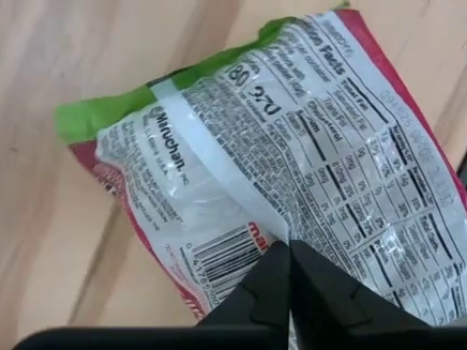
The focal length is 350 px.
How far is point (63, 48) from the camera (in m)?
0.13
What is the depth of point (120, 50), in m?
0.13
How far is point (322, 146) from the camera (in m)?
0.11
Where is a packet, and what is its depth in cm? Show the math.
Location: (273, 146)
Edges: (153, 255), (435, 141)
Apparent size = sqrt((435 - 153)^2 + (255 - 141)^2) = 304 px
Real size: about 10.2 cm
Depth = focal length * real size / apparent size = 350 * 10.2 / 304 = 11.7 cm
